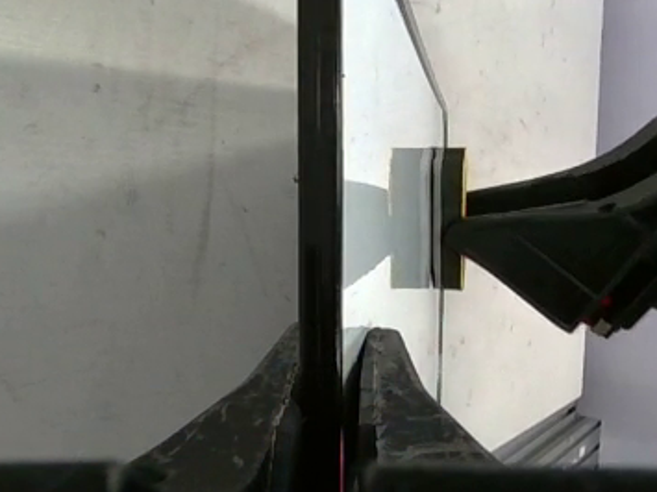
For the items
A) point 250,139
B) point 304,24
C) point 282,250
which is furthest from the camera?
point 282,250

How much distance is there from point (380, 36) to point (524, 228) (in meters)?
0.232

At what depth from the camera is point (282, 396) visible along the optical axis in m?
0.103

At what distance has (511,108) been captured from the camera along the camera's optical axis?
0.604m

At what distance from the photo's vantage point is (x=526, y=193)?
0.392 meters

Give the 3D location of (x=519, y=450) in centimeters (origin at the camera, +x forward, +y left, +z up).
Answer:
(67.9, -18.2, -19.5)

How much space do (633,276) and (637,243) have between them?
0.72 inches

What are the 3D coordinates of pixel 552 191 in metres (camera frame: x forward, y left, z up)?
(0.389, -0.122, 0.030)

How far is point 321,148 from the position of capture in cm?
10.0

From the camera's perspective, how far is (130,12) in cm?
29.2

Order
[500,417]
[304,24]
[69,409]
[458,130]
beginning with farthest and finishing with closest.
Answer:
[500,417]
[458,130]
[69,409]
[304,24]

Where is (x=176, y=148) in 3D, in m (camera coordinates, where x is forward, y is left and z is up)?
(0.314, 0.064, 0.041)

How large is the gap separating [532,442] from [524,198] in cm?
39.8

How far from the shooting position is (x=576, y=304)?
364mm

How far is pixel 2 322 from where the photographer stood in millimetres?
256

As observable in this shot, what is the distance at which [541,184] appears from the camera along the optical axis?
390mm

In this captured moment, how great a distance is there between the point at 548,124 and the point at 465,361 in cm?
25.9

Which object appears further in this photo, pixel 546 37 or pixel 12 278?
pixel 546 37

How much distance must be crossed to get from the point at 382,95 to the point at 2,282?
16.6 cm

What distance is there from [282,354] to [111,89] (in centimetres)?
19.5

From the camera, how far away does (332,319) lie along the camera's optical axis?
10.3 cm

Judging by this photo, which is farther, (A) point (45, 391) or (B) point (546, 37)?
(B) point (546, 37)
